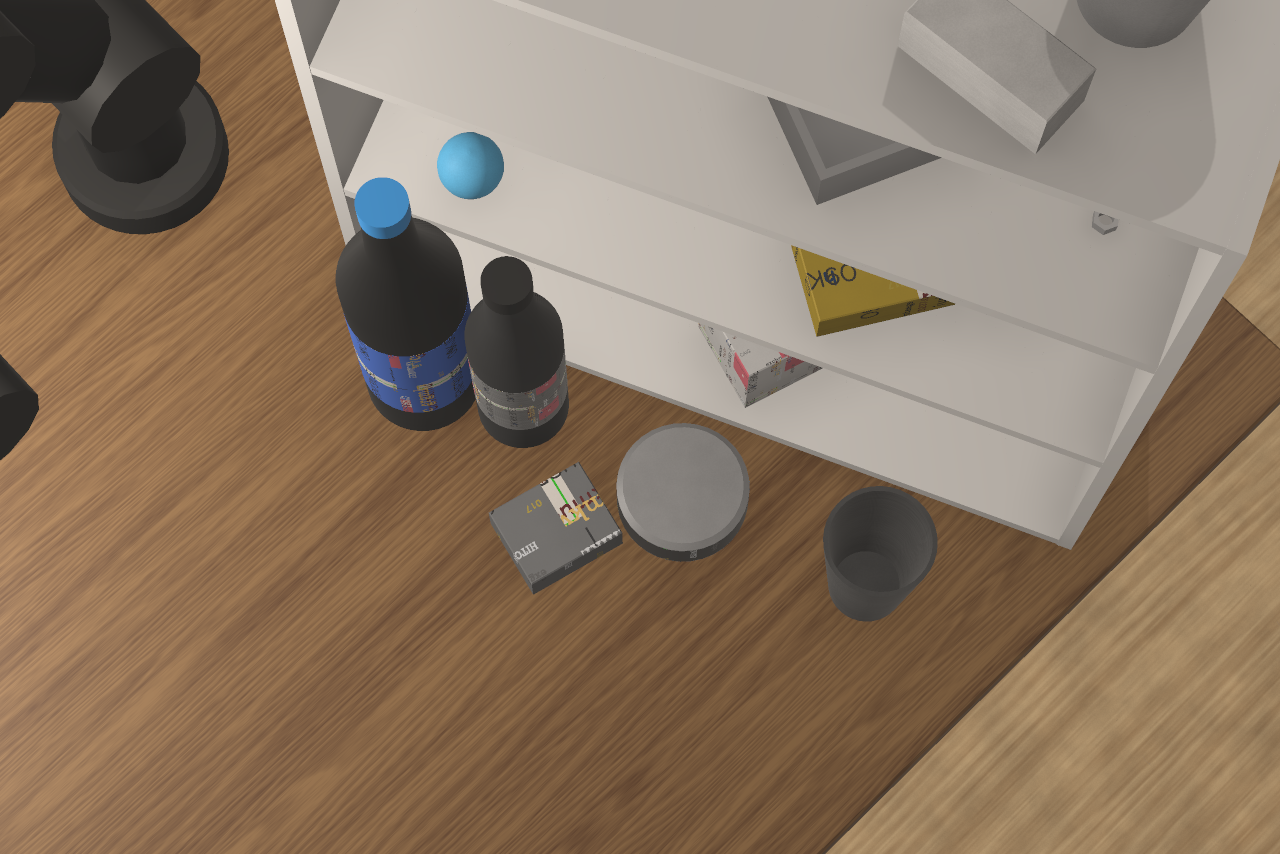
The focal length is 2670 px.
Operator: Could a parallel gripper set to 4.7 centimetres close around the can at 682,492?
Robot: No.
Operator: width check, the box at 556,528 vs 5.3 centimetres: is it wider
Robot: Yes.
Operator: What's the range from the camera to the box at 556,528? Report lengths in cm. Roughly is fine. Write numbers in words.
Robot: One hundred seventy centimetres.
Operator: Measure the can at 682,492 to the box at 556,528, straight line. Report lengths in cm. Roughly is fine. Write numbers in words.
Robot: Eight centimetres.
